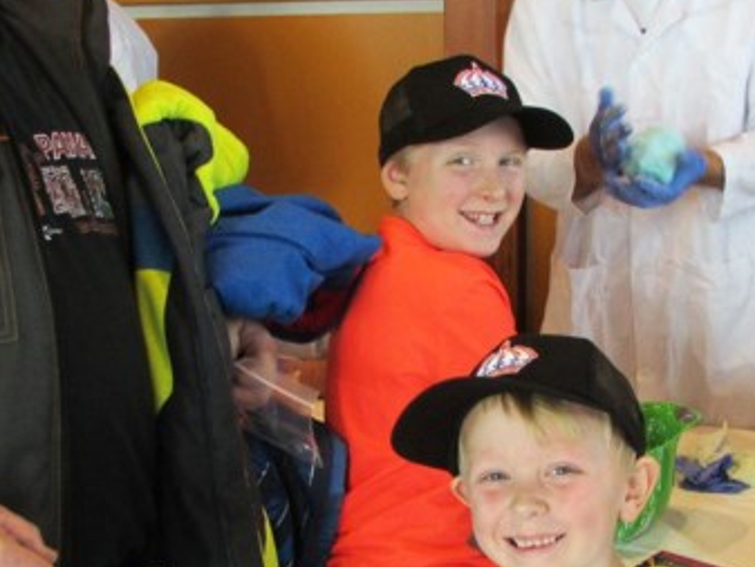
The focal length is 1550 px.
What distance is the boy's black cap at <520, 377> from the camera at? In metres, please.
about 1.470 metres
